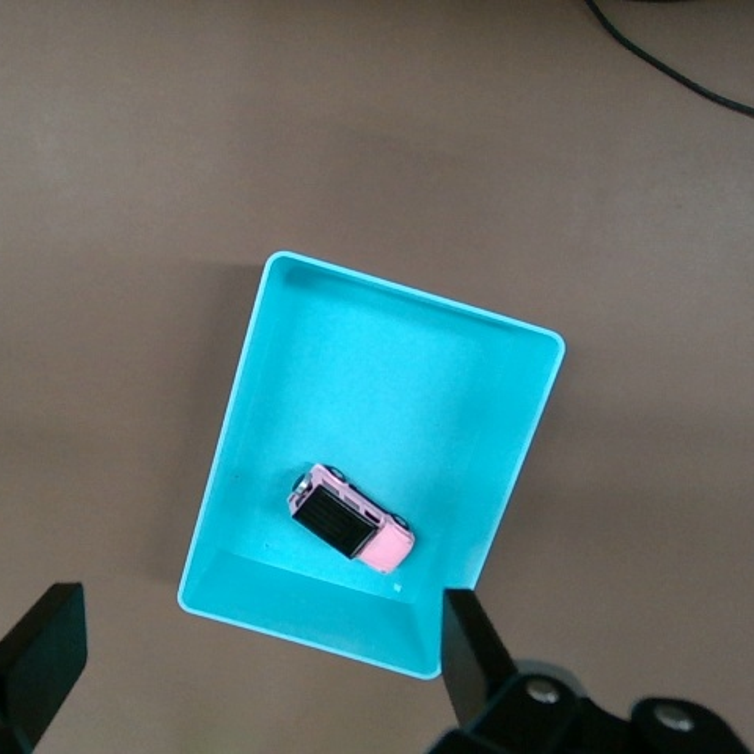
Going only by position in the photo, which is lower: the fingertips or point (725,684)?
point (725,684)
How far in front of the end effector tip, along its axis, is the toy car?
37.3 cm
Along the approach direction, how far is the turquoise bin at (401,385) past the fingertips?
40.9 cm
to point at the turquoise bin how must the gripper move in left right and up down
right by 10.1 cm, up by 0.7 cm
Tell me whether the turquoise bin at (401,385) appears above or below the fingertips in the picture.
above
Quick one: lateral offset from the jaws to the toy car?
right by 3.1 cm
